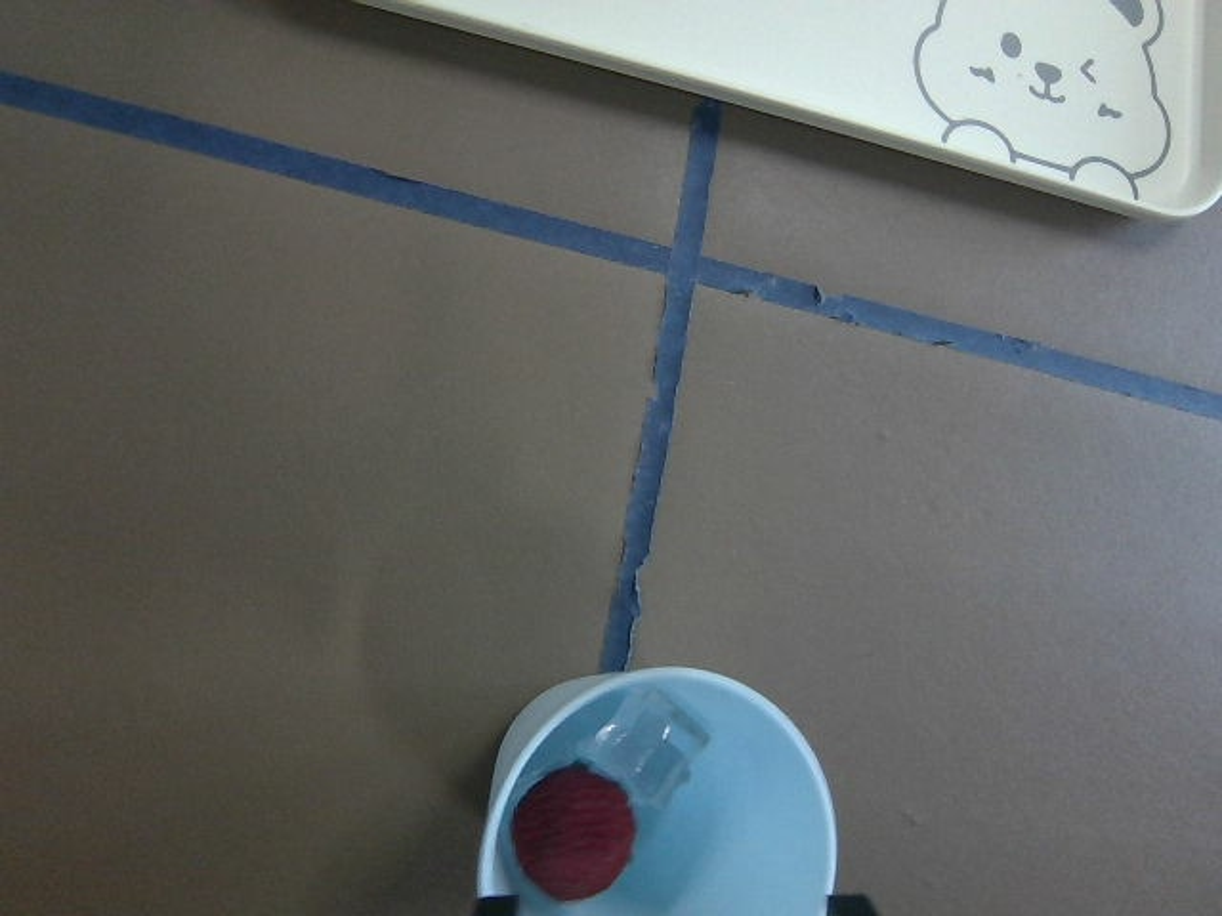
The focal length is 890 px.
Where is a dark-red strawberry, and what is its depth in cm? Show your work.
Location: (575, 838)
Endpoints: (531, 877), (620, 788)
Span in the image = √((620 − 531)² + (877 − 788)²) = 126 px
True span ≈ 3.1 cm
Depth = focal length × true span ÷ span in the image = 890 × 3.1 ÷ 126 = 21.9 cm
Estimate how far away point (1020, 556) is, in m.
0.310
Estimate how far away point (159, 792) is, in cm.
24.0
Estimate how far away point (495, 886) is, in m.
0.194
